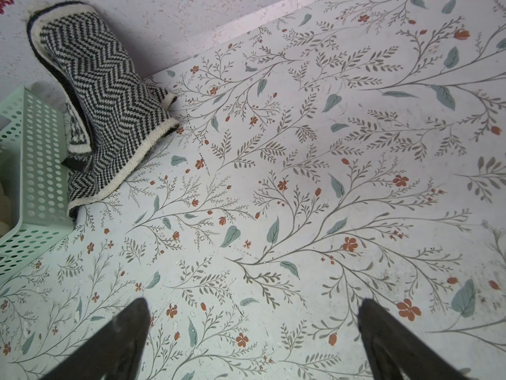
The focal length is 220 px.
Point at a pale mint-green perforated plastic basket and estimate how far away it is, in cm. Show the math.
Position in the image: (31, 142)
Edge pixels: (8, 278), (26, 89)
Size in the image = √((26 - 8)² + (278 - 89)²) = 190 px
True size ≈ 37.8 cm
Depth = focal length · true size / size in the image = 220 · 37.8 / 190 = 43.8 cm
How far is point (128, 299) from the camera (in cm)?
31.9
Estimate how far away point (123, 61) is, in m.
0.366
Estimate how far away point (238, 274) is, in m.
0.279
